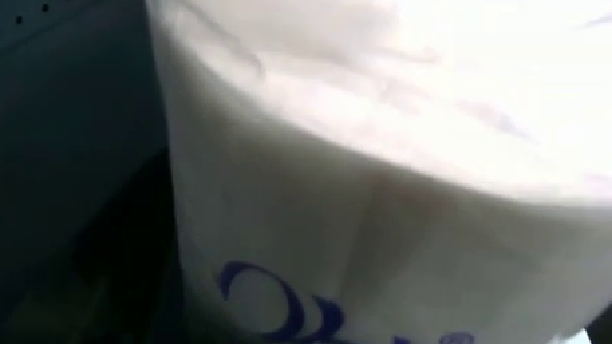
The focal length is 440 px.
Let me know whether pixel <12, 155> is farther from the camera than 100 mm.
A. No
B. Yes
B.
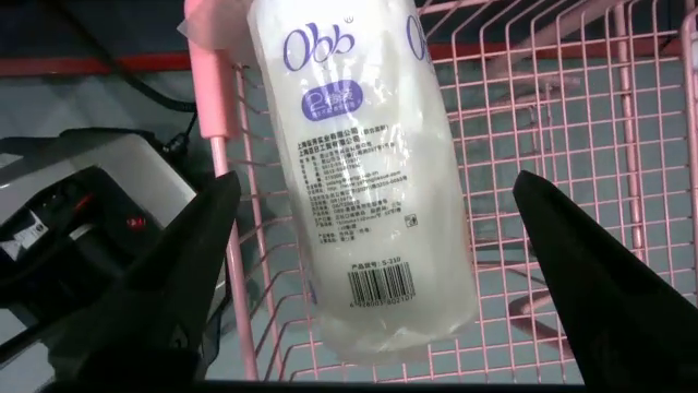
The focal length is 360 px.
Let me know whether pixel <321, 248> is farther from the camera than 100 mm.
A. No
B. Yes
B.
